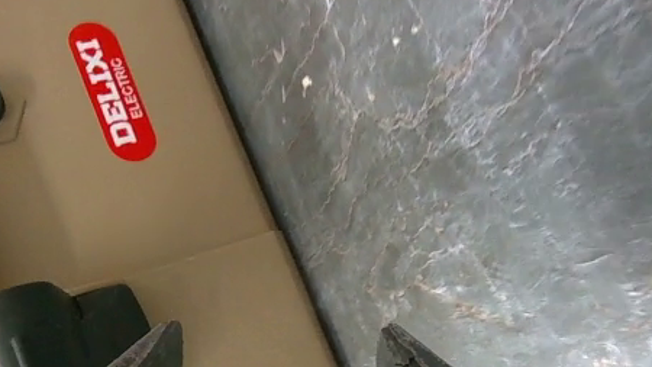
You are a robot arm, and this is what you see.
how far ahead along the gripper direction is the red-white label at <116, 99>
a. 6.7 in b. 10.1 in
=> a
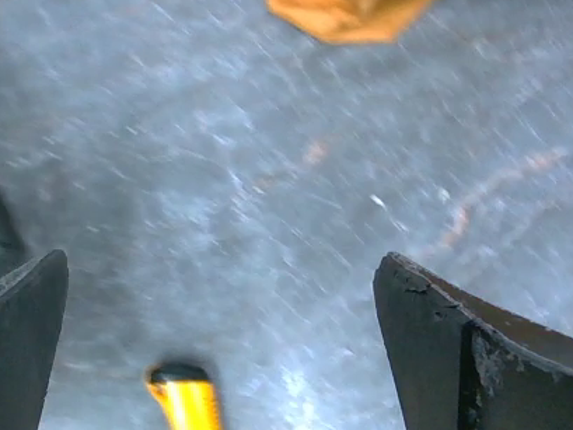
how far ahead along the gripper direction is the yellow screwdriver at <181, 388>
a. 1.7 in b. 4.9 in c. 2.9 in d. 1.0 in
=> a
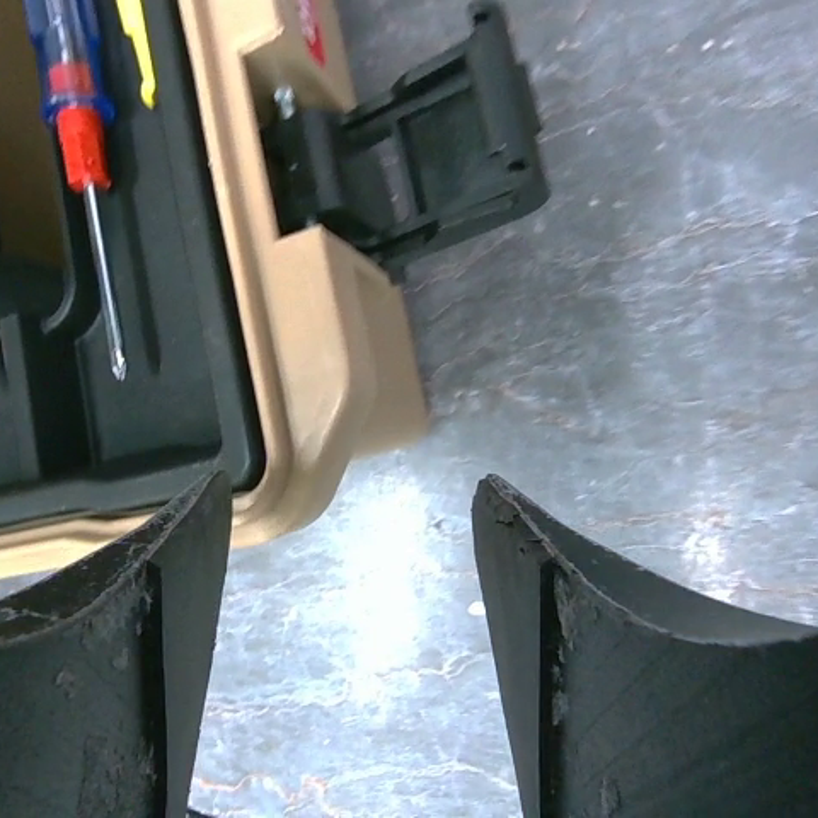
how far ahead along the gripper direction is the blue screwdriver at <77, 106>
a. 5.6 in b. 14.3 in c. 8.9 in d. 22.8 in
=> a
